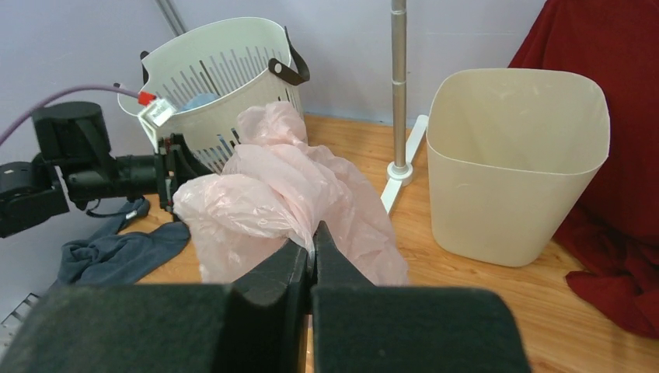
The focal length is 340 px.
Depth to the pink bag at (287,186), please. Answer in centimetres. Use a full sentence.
The distance from the camera to the pink bag at (287,186) is 13.5 cm.
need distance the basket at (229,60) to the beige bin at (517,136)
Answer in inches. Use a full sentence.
The beige bin at (517,136) lies at a distance from the basket at (229,60) of about 26.0 in.
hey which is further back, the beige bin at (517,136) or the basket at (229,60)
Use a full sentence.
Out of the beige bin at (517,136) and the basket at (229,60), the one further from the camera is the basket.
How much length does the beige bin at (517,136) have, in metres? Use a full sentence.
The longest visible dimension of the beige bin at (517,136) is 0.313 m.
